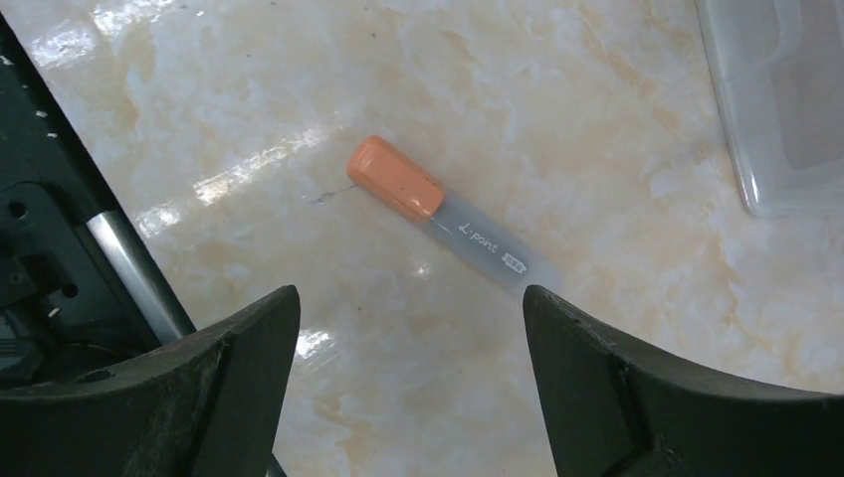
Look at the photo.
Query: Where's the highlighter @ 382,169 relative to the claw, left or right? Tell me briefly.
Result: To reach the highlighter @ 382,169, the hand has to go left.
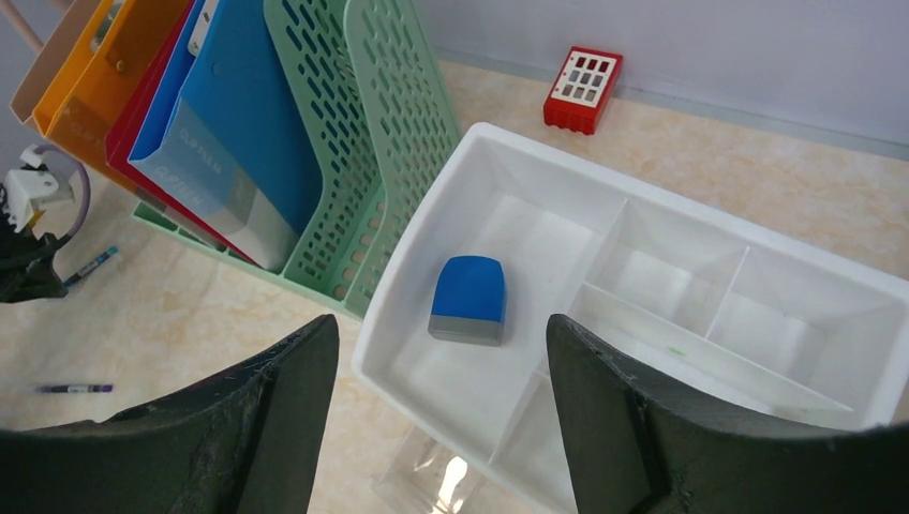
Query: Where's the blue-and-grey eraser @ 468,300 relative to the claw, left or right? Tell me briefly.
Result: To reach the blue-and-grey eraser @ 468,300, the hand has to go right.
